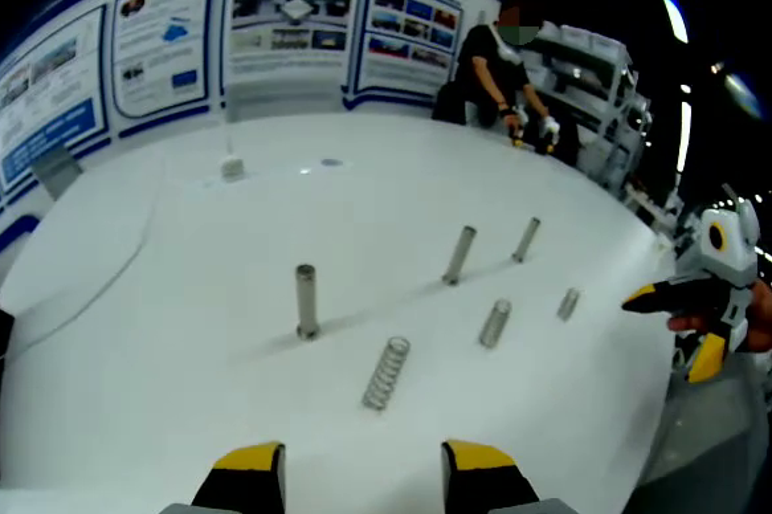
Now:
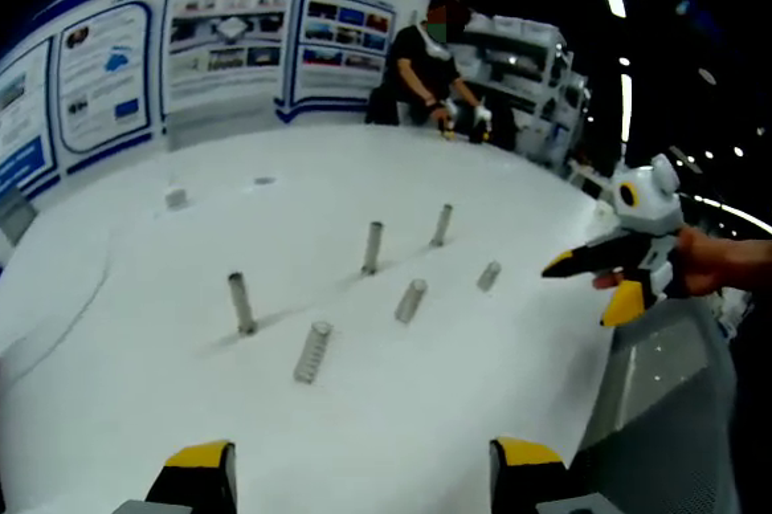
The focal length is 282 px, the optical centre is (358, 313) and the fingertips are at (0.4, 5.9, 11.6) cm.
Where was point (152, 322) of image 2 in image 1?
[196, 307]
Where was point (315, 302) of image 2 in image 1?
[387, 309]
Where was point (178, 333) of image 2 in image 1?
[224, 324]
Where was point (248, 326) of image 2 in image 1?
[309, 329]
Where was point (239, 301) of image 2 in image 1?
[304, 298]
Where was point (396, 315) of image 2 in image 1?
[479, 339]
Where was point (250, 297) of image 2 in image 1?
[317, 295]
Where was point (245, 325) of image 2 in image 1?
[306, 327]
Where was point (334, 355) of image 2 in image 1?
[408, 377]
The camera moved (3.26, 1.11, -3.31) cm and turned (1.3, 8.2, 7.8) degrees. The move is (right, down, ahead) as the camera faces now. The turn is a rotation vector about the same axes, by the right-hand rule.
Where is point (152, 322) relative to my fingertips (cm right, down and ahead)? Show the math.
Same point in image 1: (196, 307)
Lens distortion: significant, but it mostly cancels in the depth
Corrected for the turn = (196, 307) rotated by (-1.3, -8.2, -7.8) degrees = (138, 340)
Disparity in y = 340 - 322 = 18 px
Pixels from centre = 340 - 313 = 27 px
Depth = (focal length × move down - pixels from centre × move ahead) / disparity = (282 × 1.11 - 27 × (-3.31)) / 18 = (313.02 - (-89.37)) / 18 = 402.39 / 18 = 22.4 cm
Right of the camera ≈ -20.3 cm
Down from the camera ≈ 0.9 cm
From the fingertips = (right, down, depth) - fingertips = (-20.3, 0.9, 22.4) - (0.4, 5.9, 11.6) = (-20.7, -5.0, 10.8) cm
Between the fingers? no
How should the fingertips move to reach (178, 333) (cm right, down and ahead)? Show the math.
Same point in image 1: (224, 324)
Lens distortion: significant, but it mostly cancels in the depth
Corrected for the turn = (224, 324) rotated by (-1.3, -8.2, -7.8) degrees = (174, 354)
Disparity in y = 354 - 333 = 21 px
Pixels from centre = 354 - 313 = 41 px
Depth = (focal length × move down - pixels from centre × move ahead) / disparity = (282 × 1.11 - 41 × (-3.31)) / 21 = (313.02 - (-135.71)) / 21 = 448.73 / 21 = 21.4 cm
Right of the camera ≈ -16.1 cm
Down from the camera ≈ 1.7 cm
From the fingertips = (right, down, depth) - fingertips = (-16.1, 1.7, 21.4) - (0.4, 5.9, 11.6) = (-16.5, -4.2, 9.8) cm
Between the fingers? no
